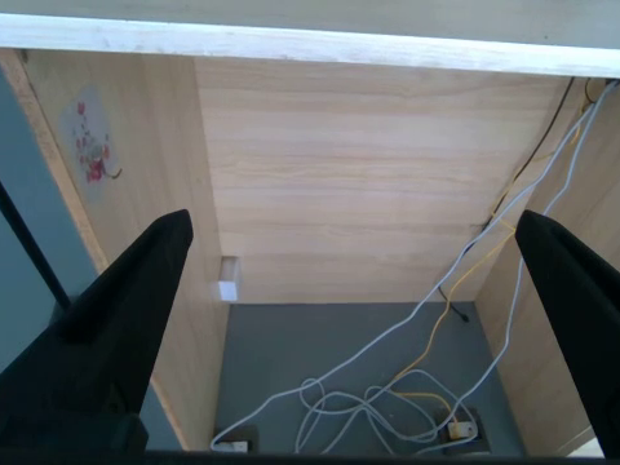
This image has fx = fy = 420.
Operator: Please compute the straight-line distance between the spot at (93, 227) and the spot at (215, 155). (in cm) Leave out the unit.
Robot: 57.9
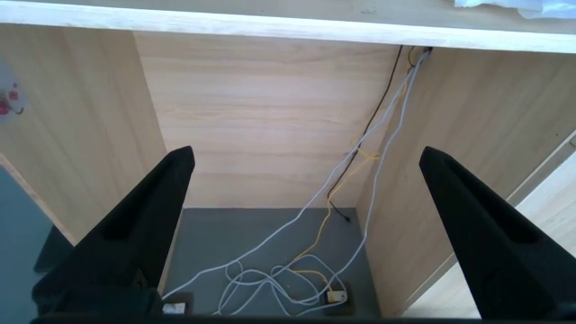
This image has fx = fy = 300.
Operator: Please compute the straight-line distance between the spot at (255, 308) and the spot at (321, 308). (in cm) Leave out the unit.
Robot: 24.0
